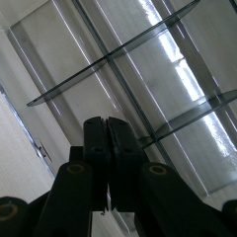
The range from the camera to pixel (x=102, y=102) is 157 mm.
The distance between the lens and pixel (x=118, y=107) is 157 mm.
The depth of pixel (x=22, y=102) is 155 mm.
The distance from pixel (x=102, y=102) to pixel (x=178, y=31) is 70 mm.
